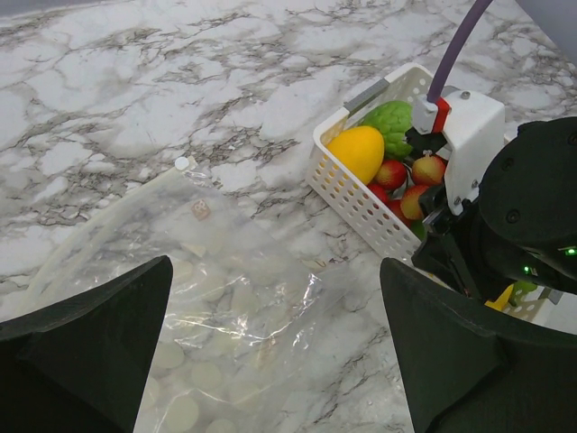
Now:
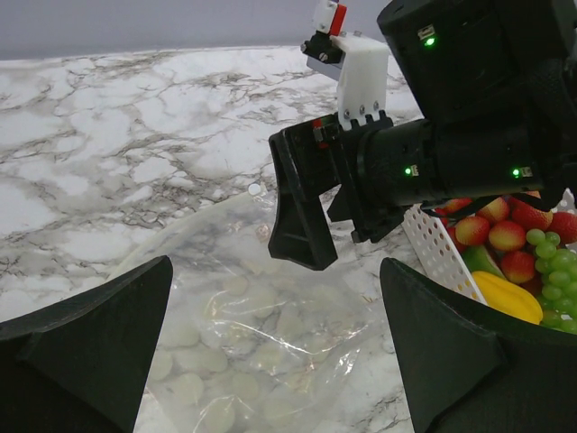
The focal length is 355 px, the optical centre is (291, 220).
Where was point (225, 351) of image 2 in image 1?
[180, 343]
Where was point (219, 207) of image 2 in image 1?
[148, 187]
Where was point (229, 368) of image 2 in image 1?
[186, 360]
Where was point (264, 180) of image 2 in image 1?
[195, 150]
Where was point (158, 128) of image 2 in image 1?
[61, 107]
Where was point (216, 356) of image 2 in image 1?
[170, 351]
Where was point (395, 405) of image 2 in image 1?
[363, 362]
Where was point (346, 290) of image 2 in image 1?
[300, 254]
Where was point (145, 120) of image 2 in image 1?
[43, 99]
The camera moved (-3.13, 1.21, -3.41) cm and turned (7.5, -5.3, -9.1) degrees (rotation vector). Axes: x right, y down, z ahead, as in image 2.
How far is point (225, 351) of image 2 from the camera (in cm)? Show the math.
Same point in image 1: (180, 343)
Lens distortion: small
Without the rotation = (180, 343) rotated by (-7.5, 5.3, 9.1) degrees = (188, 376)
Shift in x = 188 − 225 = -37 px
Pixels from centre = 188 − 291 = -103 px
Depth = (focal length × move right − pixels from centre × move ahead) / shift = (355 × (-3.13) − (-103) × (-3.41)) / (-37) = (-1111.15 − 351.23) / (-37) = -1462.38 / (-37) = 39.5 cm
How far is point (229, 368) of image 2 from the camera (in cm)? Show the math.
Same point in image 1: (186, 360)
Lens distortion: small
Without the rotation = (186, 360) rotated by (-7.5, 5.3, 9.1) degrees = (191, 395)
Shift in x = 191 − 229 = -38 px
Pixels from centre = 191 − 291 = -100 px
Depth = (focal length × move right − pixels from centre × move ahead) / shift = (355 × (-3.13) − (-100) × (-3.41)) / (-38) = (-1111.15 − 341) / (-38) = -1452.15 / (-38) = 38.2 cm
